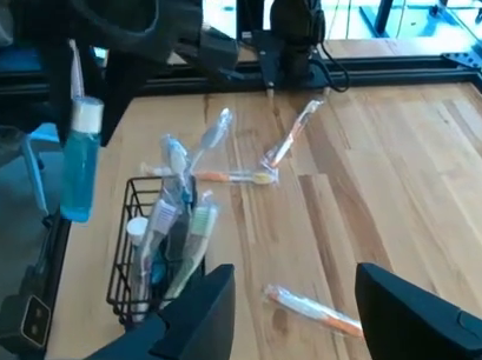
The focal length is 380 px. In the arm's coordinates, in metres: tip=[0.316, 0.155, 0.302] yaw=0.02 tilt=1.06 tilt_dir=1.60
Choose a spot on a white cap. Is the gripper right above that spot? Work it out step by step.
White cap: pixel (87, 115)
Where the gripper would land: below the image
Offset right in the image ≈ -0.133 m
Offset up in the image ≈ 0.158 m
Image right, in the arm's axes = (cos(yaw), sin(yaw)) = (cos(0.02), sin(0.02)) = (1.000, 0.020)
Image up, in the arm's axes = (-sin(yaw), cos(yaw)) = (-0.020, 1.000)
Move = offset right · image right + offset up · image up = -0.133 · (1.000, 0.020) + 0.158 · (-0.020, 1.000) = (-0.136, 0.155) m
Goal = tip + move = (0.316, 0.155) + (-0.136, 0.155) = (0.180, 0.310) m
Length of the move = √((-0.136)² + 0.155²) = 0.206 m
Lined up (within 0.02 m)? 0.206 ≥ 0.02, so no
